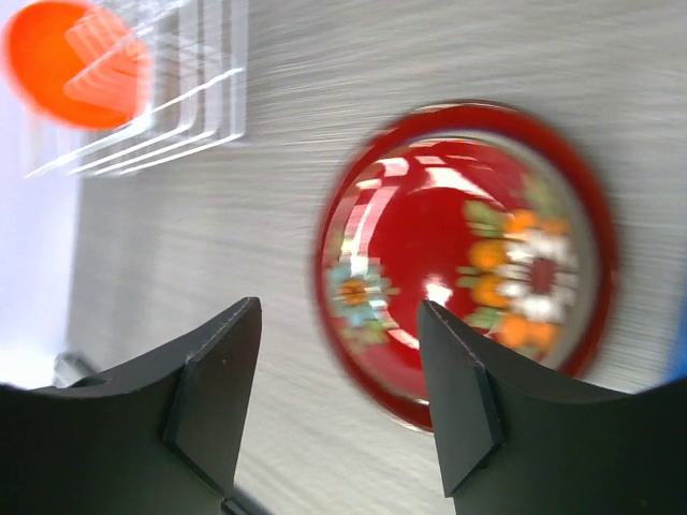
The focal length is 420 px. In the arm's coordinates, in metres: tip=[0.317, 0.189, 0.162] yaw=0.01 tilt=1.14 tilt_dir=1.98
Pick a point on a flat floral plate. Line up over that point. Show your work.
Flat floral plate: pixel (472, 247)
Where the gripper would land: (477, 307)
Gap right in the picture ≈ -0.001 m
Gap up in the picture ≈ 0.035 m
Picture right, in the arm's axes = (cos(yaw), sin(yaw)) = (cos(0.01), sin(0.01)) = (1.000, 0.010)
Picture up, in the arm's axes = (-sin(yaw), cos(yaw)) = (-0.010, 1.000)
Move = gap right × picture right + gap up × picture up = -0.001 × (1.000, 0.010) + 0.035 × (-0.010, 1.000) = (-0.001, 0.035) m
New position = tip + move = (0.317, 0.189) + (-0.001, 0.035) = (0.316, 0.224) m
Length of the move = √((-0.001)² + 0.035²) = 0.035 m
Lined up before the move (within 0.02 m)? 0.035 ≥ 0.02, so no
